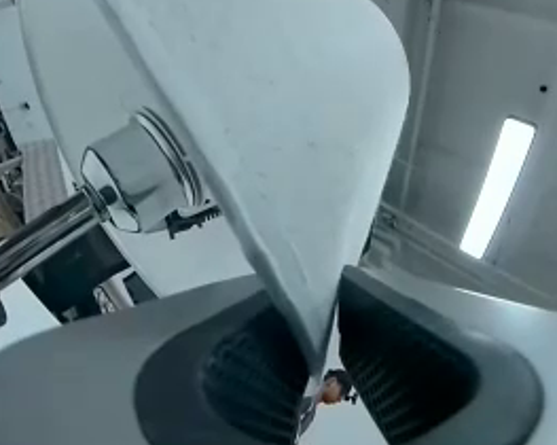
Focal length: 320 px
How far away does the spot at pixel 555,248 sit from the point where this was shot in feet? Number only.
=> 7.9
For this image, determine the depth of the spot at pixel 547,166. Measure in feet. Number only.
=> 6.8
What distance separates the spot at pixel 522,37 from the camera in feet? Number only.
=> 5.3
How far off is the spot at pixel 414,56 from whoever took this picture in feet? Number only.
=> 7.6
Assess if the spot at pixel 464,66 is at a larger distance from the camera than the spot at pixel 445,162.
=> no
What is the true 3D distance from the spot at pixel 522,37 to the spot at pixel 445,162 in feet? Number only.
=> 4.5
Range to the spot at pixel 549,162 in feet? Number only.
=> 6.7
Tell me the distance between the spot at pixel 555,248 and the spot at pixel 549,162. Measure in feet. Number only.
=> 2.9
